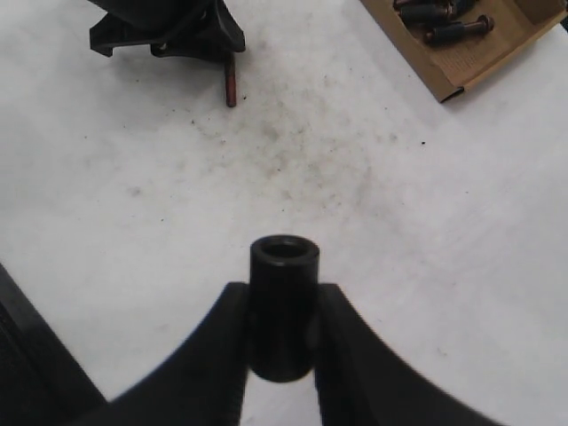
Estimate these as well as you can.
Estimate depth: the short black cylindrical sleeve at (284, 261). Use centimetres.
10.6 centimetres
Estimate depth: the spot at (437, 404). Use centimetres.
6.6 centimetres
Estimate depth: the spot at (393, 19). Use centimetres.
42.8 centimetres
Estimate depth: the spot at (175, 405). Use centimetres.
6.4 centimetres
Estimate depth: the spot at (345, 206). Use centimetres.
42.0 centimetres
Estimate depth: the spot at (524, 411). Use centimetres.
41.5 centimetres
